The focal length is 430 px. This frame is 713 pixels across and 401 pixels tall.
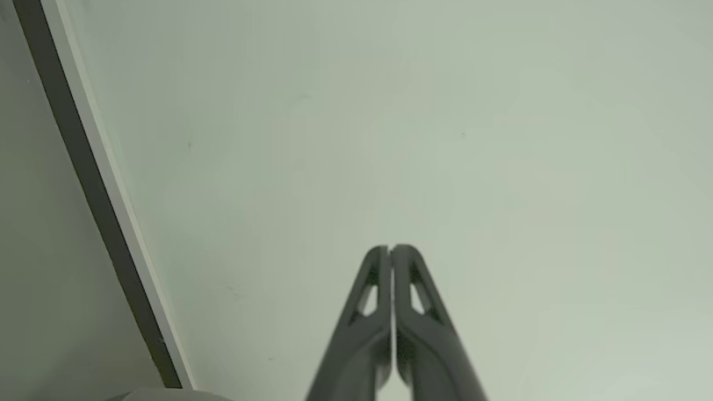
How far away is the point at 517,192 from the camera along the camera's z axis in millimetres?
678

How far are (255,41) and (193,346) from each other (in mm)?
634

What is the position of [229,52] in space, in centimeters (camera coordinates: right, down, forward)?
(-17.4, -20.4, 61.0)

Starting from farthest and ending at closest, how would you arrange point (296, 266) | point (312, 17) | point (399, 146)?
point (296, 266), point (399, 146), point (312, 17)

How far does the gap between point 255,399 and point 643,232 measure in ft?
2.828

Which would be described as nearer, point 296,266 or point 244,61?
point 244,61

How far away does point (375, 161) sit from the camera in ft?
2.196

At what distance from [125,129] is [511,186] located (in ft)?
1.993

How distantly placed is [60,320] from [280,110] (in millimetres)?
476

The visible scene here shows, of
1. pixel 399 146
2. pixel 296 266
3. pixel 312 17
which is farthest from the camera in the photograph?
pixel 296 266

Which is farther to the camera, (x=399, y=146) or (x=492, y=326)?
(x=492, y=326)

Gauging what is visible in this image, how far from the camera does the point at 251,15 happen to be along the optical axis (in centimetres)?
58.6

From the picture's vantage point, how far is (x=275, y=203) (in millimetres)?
718

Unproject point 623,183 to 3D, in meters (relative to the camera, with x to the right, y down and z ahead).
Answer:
(0.426, -0.027, 0.658)

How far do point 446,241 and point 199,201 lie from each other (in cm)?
42.1

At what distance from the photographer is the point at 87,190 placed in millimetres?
732

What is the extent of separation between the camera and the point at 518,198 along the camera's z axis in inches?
26.87

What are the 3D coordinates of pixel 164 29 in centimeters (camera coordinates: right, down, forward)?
(-25.9, -23.2, 60.3)

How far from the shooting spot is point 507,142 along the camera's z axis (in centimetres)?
64.0

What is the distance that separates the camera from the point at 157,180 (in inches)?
28.17

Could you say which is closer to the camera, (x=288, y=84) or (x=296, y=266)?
(x=288, y=84)

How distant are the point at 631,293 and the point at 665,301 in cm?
7.2

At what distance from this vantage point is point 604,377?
0.860 metres
